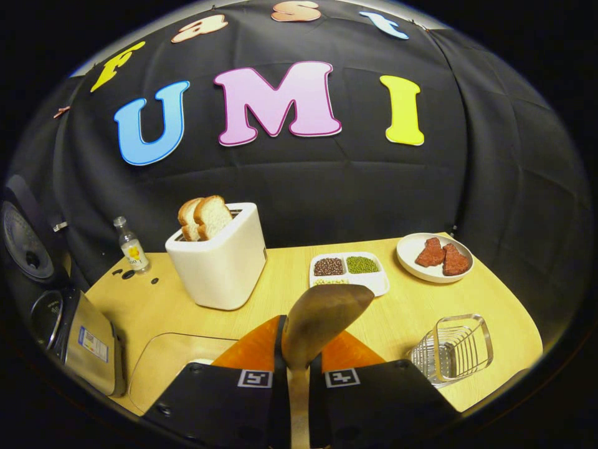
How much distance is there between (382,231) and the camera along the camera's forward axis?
26.70 inches

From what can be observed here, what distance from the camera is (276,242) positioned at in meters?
0.656

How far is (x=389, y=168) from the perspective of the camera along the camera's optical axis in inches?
23.23

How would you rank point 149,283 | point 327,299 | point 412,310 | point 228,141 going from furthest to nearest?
point 228,141 > point 149,283 > point 412,310 > point 327,299

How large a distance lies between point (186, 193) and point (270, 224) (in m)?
0.300

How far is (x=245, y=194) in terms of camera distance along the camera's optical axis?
582mm

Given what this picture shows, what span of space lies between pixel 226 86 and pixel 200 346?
727 millimetres

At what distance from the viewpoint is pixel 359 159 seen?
1.872 feet

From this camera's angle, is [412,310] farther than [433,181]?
No

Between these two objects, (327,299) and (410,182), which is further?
(410,182)

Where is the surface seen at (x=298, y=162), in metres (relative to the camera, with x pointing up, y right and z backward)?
(0.206, -0.002, -0.559)

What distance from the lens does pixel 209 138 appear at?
1.631 ft

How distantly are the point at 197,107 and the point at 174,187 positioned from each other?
299 mm

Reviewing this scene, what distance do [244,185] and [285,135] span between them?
0.206 meters

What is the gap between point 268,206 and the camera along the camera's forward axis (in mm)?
605

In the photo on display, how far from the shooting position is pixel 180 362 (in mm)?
203

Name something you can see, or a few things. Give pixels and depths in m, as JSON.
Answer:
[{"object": "brown wooden spoon", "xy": [326, 321], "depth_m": 0.072}]

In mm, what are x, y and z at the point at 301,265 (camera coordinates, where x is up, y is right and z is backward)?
(-113, 6, -470)
